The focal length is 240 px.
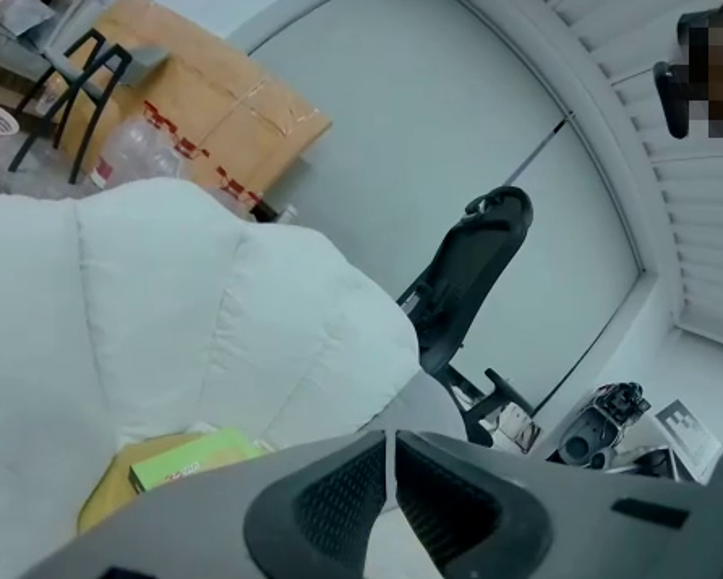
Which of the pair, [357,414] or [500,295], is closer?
[357,414]

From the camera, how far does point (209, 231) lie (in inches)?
11.76

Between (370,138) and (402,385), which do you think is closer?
(402,385)

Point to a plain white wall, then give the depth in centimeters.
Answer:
(407, 112), 123.8 centimeters

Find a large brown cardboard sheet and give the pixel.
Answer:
(203, 98)

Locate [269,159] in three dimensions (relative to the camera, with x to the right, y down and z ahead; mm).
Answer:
(-399, -560, 989)

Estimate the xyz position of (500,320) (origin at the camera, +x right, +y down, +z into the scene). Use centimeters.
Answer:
(93.4, 19.7, 148.5)

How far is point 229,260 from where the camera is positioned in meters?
0.331

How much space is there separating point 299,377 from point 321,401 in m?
0.056

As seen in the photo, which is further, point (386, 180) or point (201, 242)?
point (386, 180)

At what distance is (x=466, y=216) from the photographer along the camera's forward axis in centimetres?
80.2

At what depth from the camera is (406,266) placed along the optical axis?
1.376 meters

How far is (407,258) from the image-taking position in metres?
1.370

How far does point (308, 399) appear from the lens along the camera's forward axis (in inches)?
14.68

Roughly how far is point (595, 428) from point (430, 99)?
8.039 feet

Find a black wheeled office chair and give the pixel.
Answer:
[464, 279]

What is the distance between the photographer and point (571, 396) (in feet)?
4.960

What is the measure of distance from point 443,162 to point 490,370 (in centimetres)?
119.3

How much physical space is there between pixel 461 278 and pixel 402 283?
2.119 ft

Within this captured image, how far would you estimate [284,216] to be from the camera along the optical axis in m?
1.128
